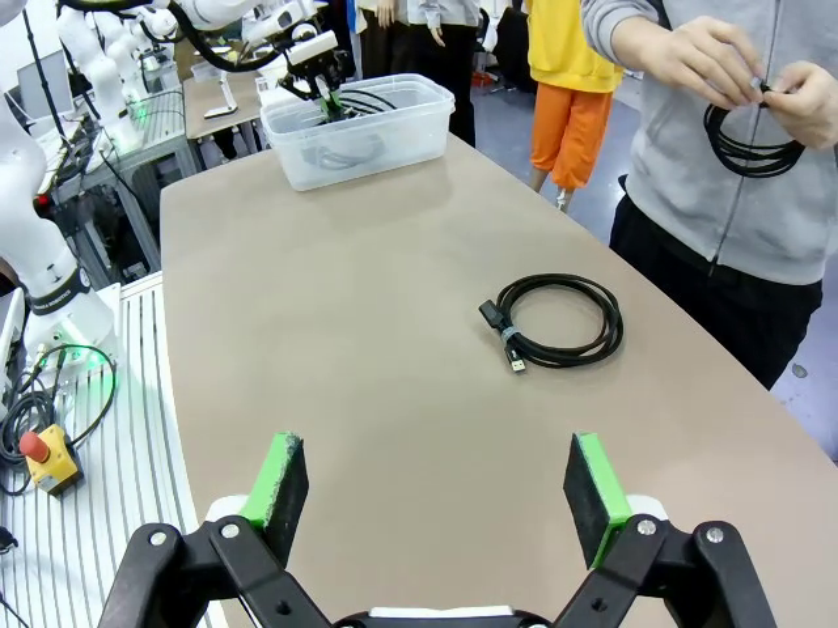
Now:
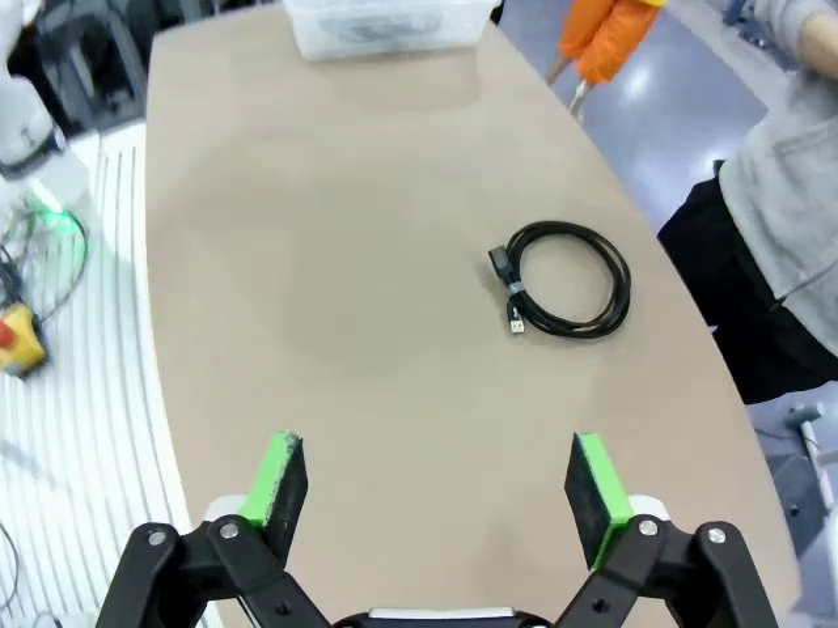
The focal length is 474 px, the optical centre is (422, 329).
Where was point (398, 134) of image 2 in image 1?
[385, 235]
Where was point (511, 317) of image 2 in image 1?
[511, 359]
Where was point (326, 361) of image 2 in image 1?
[341, 424]
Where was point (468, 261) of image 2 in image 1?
[460, 321]
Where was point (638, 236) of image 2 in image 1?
[619, 273]
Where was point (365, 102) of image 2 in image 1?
[353, 216]
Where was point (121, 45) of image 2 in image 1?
[131, 216]
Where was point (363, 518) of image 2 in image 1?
[391, 564]
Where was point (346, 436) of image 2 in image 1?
[366, 487]
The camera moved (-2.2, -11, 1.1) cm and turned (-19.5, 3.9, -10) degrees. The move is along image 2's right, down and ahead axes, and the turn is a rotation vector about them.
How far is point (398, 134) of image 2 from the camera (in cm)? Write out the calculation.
In image 1: (385, 235)
Lens distortion: too large to triangulate
Estimated depth ≈ 57.2 cm
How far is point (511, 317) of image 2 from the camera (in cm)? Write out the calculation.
In image 1: (511, 359)
Lens distortion: small
Without the rotation = (511, 359) rotated by (19.5, -3.9, 10) degrees = (488, 208)
Parallax in y = 208 - 317 = -109 px
Pixels from centre = 208 - 329 = -121 px
Depth = (focal length × move down - pixels from centre × move ahead) / parallax = (474 × (-11) - (-121) × 1.1) / (-109) = (-5214 - (-133.1)) / (-109) = -5080.9 / (-109) = 46.6 cm
